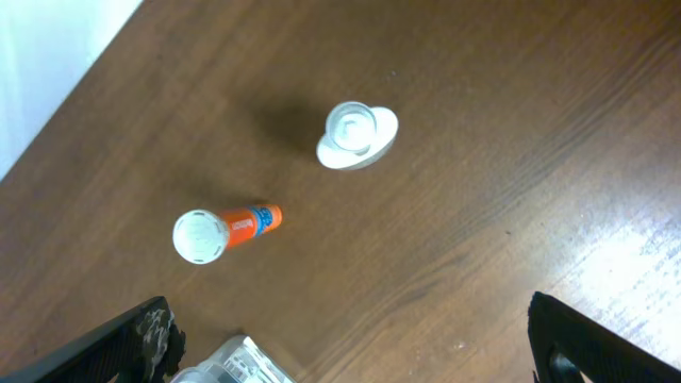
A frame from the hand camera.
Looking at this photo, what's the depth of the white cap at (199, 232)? Seen from the camera, the white cap at (199, 232) lies at a depth of 21.8 cm.
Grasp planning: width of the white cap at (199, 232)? To grasp the white cap at (199, 232), the gripper must open about 3.5 cm.
